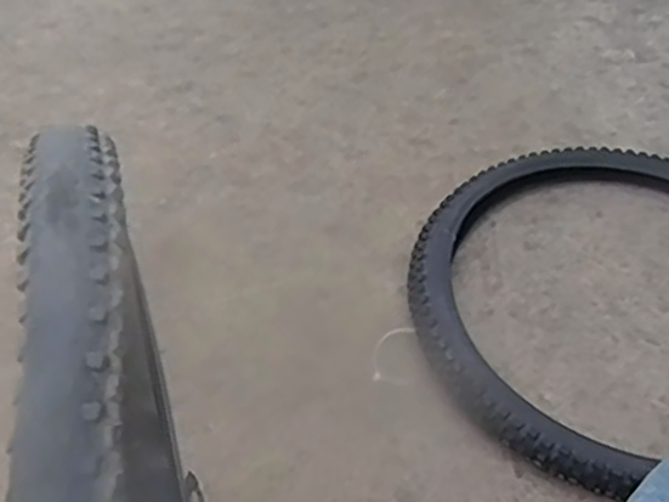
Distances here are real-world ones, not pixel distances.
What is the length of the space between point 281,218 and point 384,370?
367mm

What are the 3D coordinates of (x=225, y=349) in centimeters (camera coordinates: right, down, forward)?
(-15.6, 14.1, 111.9)

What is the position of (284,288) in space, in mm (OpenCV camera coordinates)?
(-76, 59, 1200)

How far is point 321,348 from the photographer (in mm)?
1112

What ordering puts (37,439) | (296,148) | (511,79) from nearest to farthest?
(37,439), (296,148), (511,79)

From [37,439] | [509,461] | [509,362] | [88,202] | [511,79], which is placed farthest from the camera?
[511,79]

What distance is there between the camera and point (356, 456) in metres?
1.00

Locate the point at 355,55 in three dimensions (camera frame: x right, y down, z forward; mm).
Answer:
(47, -424, 1709)

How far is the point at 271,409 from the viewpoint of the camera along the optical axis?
1029 millimetres

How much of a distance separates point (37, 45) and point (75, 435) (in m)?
1.58

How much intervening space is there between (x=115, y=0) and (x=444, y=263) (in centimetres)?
113.2

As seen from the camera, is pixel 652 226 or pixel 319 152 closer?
pixel 652 226

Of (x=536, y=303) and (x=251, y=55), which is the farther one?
(x=251, y=55)

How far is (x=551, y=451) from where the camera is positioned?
94.6 cm

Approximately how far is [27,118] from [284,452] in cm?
92.2

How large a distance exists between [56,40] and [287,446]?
1.14 metres

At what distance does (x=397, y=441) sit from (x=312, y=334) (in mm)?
206

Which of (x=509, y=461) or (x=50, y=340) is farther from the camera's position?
(x=509, y=461)

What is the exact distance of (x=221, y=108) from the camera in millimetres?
1538

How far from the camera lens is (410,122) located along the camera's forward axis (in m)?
1.53

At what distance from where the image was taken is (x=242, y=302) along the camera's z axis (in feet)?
3.84

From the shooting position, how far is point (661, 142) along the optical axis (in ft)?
4.88

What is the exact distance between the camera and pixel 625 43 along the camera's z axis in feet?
5.71
